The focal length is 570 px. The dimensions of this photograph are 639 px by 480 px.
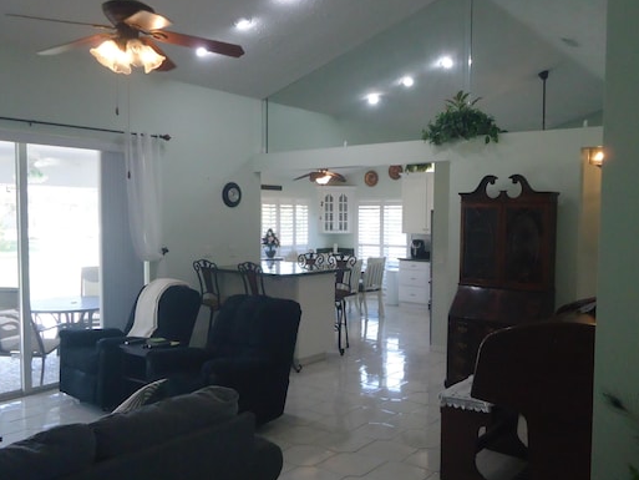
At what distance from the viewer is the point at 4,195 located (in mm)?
5050

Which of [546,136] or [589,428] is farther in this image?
[546,136]

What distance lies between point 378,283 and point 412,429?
451cm

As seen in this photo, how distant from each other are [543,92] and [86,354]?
4838 mm

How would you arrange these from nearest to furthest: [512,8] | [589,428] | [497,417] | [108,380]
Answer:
[589,428], [497,417], [108,380], [512,8]

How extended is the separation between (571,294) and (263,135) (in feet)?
13.5

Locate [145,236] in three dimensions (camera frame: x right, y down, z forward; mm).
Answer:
(-1717, -34, 5751)

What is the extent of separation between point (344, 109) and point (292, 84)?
70cm

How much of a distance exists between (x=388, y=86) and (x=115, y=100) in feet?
9.54

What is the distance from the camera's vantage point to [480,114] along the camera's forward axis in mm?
5662

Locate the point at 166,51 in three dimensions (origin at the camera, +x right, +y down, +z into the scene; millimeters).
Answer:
(-1444, -1778, 5543)

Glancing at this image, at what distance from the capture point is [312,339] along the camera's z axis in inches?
238

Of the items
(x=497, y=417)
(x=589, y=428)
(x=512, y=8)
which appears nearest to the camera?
(x=589, y=428)

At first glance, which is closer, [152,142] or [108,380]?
[108,380]

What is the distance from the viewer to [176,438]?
1987 mm

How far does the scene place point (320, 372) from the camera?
5.70 m

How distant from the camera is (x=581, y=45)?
514 cm

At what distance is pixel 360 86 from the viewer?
6703 mm

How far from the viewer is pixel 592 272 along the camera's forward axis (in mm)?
5278

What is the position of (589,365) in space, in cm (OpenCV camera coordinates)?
(122, 57, 250)

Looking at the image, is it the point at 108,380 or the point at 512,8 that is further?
the point at 512,8

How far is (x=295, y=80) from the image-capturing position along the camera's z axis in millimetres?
6913

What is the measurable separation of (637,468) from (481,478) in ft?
4.84
